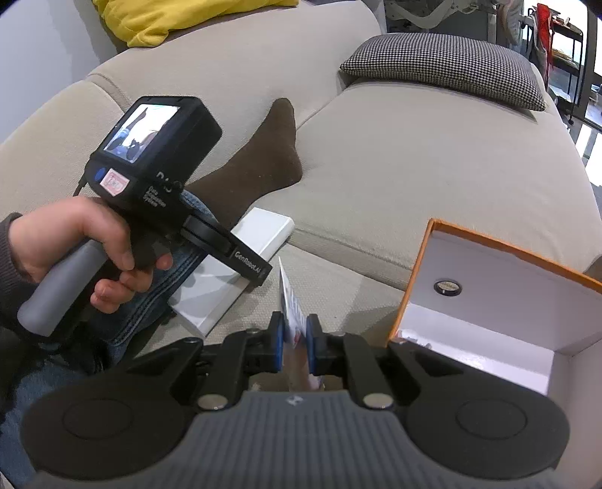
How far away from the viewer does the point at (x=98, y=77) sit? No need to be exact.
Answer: ~11 inches
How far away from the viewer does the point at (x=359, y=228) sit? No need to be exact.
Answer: ~14 inches
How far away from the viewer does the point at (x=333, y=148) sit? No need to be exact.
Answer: ~19 inches
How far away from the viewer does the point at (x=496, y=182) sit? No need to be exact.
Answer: ~14 inches
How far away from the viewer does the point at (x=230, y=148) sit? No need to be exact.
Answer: ~18 inches
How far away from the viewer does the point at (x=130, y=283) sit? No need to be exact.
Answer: ~7 inches
